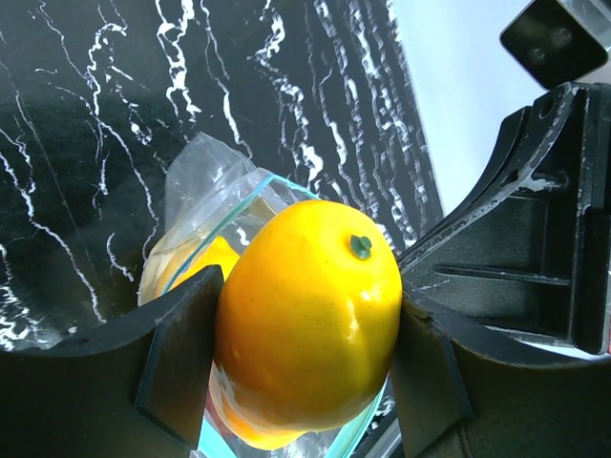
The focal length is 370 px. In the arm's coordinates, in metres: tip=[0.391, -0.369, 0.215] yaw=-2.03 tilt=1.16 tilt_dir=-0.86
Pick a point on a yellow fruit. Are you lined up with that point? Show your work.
Yellow fruit: pixel (306, 331)
Going straight down, the gripper lands at: (135, 280)
Error right in the image ≈ -0.030 m, ignoring height (the point only appears right of the landing spot because of the viewpoint)
Error up in the image ≈ -0.015 m
Image right, in the arm's axes = (cos(yaw), sin(yaw)) = (cos(-2.03), sin(-2.03)) = (-0.443, -0.896)
Image up, in the arm's axes = (-sin(yaw), cos(yaw)) = (0.896, -0.443)
Move = error right × image right + error up × image up = -0.030 × (-0.443, -0.896) + (-0.015) × (0.896, -0.443) = (0.000, 0.034) m
Target = tip + move = (0.391, -0.369) + (0.000, 0.034) = (0.391, -0.335) m
Distance to move = √(0.000² + 0.034²) = 0.034 m
Lined up (within 0.02 m)? 0.034 ≥ 0.02, so no
